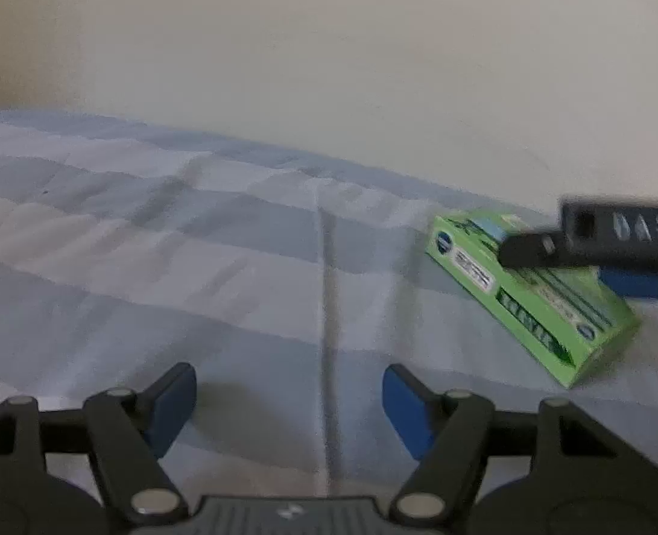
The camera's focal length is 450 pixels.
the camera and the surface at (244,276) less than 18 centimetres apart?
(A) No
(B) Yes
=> (A) No
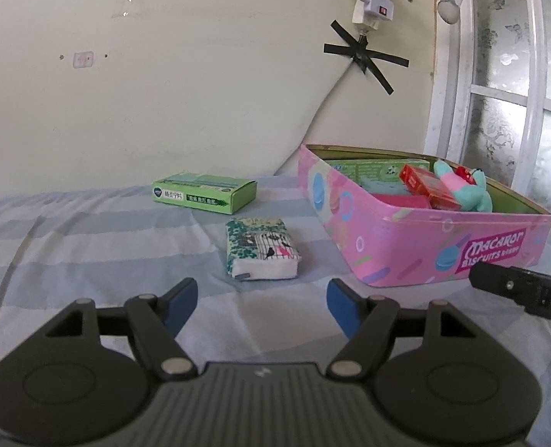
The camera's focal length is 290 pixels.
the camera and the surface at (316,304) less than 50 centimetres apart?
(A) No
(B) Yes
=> (B) Yes
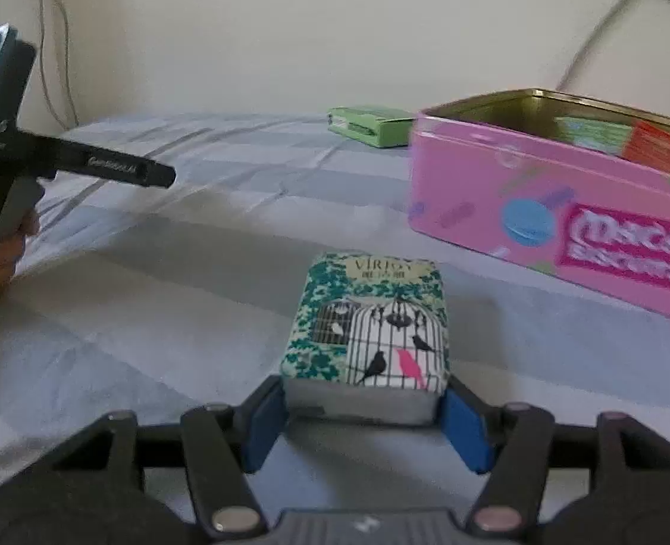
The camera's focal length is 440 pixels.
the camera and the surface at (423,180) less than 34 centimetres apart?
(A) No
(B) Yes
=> (B) Yes
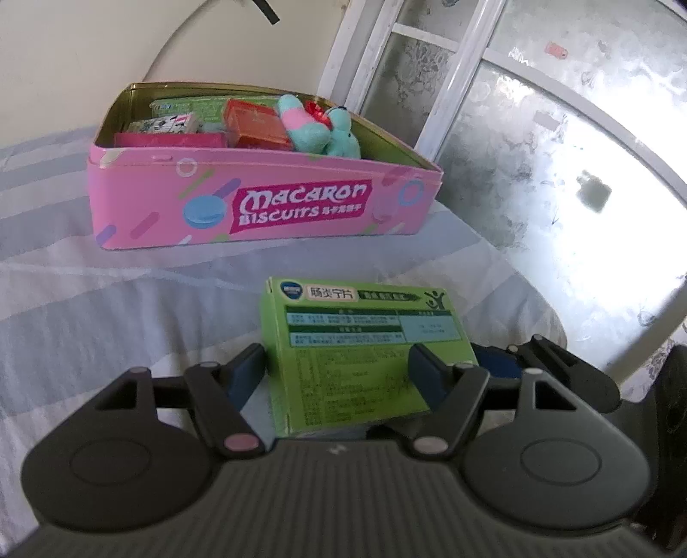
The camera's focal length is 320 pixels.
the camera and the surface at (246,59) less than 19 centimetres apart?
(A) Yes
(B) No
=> (B) No
